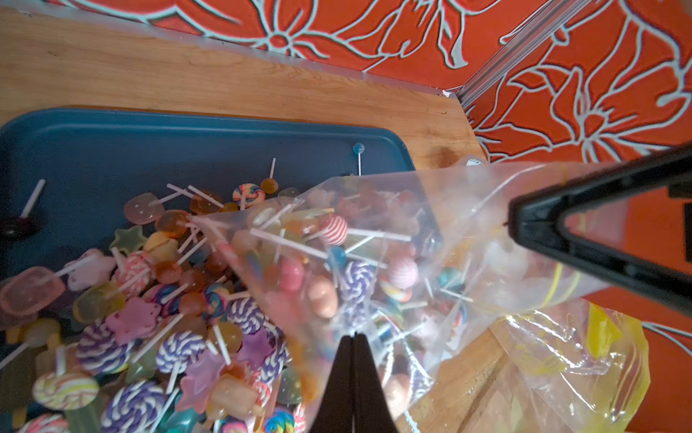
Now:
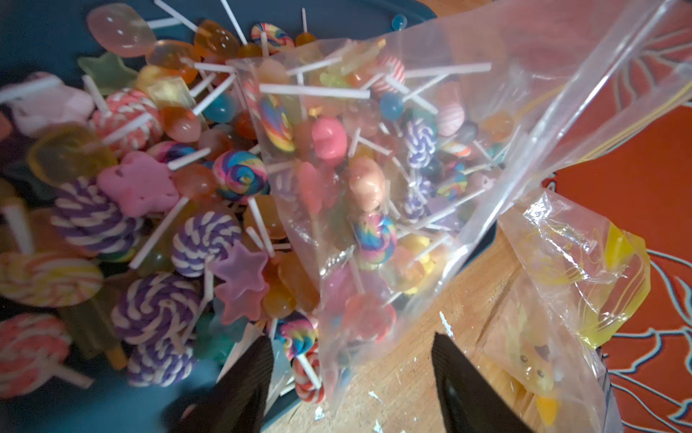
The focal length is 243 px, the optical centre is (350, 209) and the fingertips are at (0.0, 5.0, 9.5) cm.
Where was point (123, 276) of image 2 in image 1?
[114, 384]
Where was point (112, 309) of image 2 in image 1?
[102, 412]
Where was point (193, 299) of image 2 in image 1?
[160, 401]
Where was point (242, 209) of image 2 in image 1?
[208, 328]
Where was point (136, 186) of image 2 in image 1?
[125, 324]
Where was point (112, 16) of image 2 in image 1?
[138, 203]
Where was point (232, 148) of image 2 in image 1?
[204, 280]
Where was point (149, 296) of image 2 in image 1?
[129, 400]
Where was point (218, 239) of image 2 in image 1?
[187, 351]
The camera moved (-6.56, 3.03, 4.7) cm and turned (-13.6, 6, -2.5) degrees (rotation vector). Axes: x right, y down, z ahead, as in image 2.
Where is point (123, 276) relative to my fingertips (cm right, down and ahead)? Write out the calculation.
Same point in image 1: (114, 384)
Lens distortion: small, but non-square pixels can throw off triangulation
Depth by eye ≈ 10.0 cm
Right of the camera = (x − centre x) × depth / focal length = (123 − 350) × 10.0 / 243 = -9.3 cm
Down from the camera = (y − centre y) × depth / focal length = (276 − 209) × 10.0 / 243 = 2.8 cm
Offset = (right, down, depth) − fingertips = (-9.3, 2.8, 10.0) − (0.0, 5.0, 9.5) = (-9.3, -2.2, 0.5) cm
Would the fingertips close on that exact spot? no
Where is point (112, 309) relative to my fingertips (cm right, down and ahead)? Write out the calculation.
Same point in image 1: (102, 412)
Lens distortion: small, but non-square pixels can throw off triangulation
Depth by eye ≈ 9.7 cm
Right of the camera ≈ -9.5 cm
Down from the camera ≈ 3.7 cm
Offset = (right, down, depth) − fingertips = (-9.5, 3.7, 9.7) − (0.0, 5.0, 9.5) = (-9.5, -1.3, 0.2) cm
Would the fingertips close on that exact spot? no
